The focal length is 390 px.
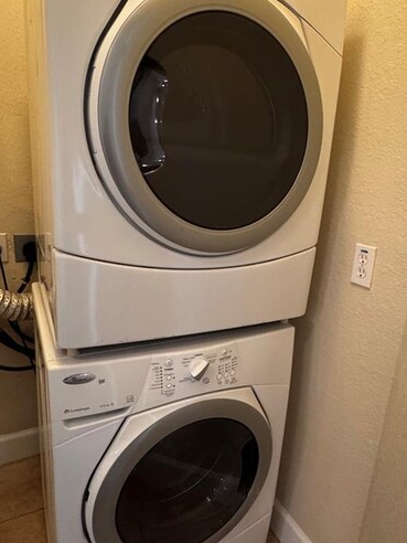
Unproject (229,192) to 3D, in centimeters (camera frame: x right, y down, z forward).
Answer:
(6, -17, 82)

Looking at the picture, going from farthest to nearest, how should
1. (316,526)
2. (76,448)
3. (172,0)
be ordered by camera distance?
1. (316,526)
2. (76,448)
3. (172,0)

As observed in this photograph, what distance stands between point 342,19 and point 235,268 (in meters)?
0.62

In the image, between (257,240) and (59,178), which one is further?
(257,240)

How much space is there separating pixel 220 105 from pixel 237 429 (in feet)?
2.59

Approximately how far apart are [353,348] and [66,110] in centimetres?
86

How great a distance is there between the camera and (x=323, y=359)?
44.5 inches

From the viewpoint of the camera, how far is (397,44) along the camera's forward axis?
857 millimetres

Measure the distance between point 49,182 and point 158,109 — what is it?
9.6 inches

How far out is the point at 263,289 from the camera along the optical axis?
0.94 m

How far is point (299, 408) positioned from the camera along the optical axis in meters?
1.25

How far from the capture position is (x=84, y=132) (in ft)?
2.27

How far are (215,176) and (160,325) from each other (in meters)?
0.34

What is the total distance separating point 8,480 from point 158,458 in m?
0.98

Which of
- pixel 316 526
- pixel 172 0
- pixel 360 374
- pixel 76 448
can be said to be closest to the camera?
pixel 172 0

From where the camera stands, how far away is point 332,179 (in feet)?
3.52

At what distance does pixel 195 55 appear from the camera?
73 cm

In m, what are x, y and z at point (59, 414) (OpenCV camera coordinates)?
(-0.28, 0.28, 0.79)

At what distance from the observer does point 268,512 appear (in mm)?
1196

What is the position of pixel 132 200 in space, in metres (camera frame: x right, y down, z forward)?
(-0.12, -0.13, 0.71)

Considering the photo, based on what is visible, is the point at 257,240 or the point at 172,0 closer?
the point at 172,0

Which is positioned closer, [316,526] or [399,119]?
[399,119]

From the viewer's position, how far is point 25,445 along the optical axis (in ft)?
5.48
